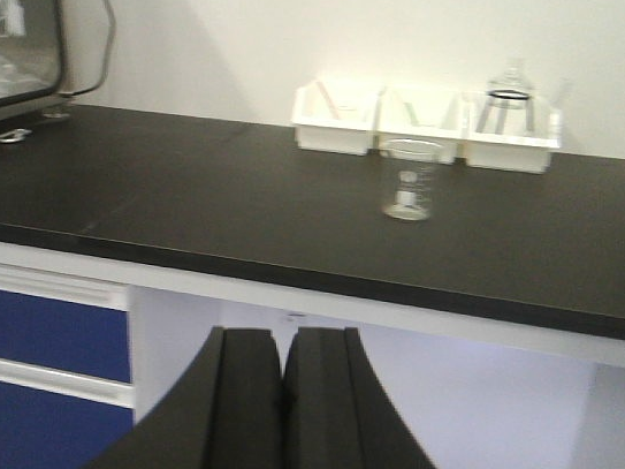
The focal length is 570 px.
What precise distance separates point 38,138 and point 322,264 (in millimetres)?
700

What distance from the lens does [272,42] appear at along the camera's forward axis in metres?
1.254

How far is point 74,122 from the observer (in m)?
1.186

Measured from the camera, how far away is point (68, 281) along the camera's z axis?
69.2cm

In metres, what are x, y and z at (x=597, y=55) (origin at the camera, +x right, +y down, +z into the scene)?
(0.570, -0.358, 1.170)

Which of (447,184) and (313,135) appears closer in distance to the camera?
(447,184)

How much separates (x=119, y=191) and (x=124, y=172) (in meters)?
0.096

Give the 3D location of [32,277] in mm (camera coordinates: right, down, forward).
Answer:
(-347, 53, 701)

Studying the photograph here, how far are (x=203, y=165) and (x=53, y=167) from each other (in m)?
0.233

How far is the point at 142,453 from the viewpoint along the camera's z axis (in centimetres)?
7.7

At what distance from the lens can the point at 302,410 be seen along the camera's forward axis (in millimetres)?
91

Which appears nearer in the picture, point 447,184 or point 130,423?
point 130,423

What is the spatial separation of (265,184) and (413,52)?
1.793 ft

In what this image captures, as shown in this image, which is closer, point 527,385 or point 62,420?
point 62,420

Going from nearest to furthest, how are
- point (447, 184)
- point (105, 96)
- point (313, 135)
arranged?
point (447, 184) → point (313, 135) → point (105, 96)

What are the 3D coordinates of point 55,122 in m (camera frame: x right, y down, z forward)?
(-0.537, -0.234, 1.177)

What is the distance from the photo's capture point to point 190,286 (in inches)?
25.45

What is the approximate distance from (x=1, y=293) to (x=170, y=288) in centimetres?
24.2

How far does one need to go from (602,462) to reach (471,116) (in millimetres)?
617

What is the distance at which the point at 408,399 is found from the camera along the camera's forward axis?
102.6 centimetres

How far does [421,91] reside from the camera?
123.8 centimetres

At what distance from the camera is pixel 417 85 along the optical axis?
1.242 m

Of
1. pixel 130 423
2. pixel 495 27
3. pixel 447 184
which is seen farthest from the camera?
pixel 495 27
